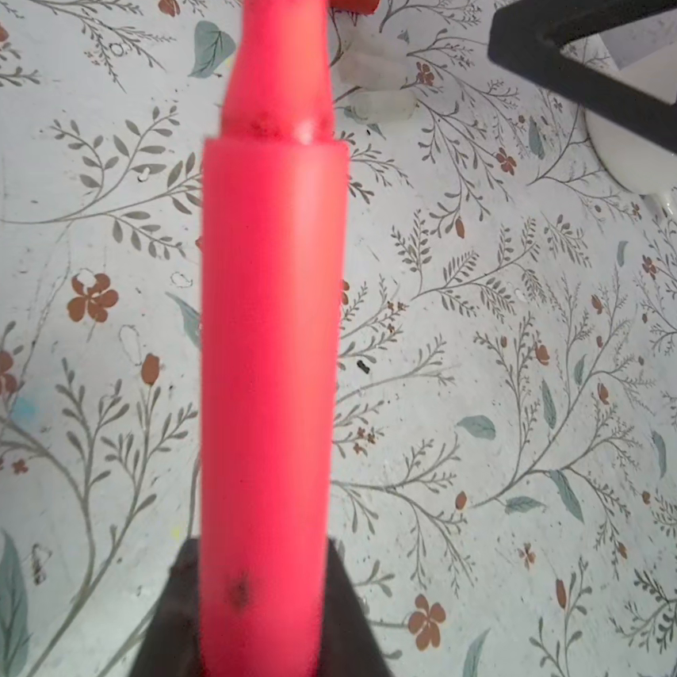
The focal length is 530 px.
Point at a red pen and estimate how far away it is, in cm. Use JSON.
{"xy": [277, 159], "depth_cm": 5.2}
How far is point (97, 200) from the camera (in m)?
0.187
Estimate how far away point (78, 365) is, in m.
0.167
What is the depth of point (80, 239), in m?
0.180
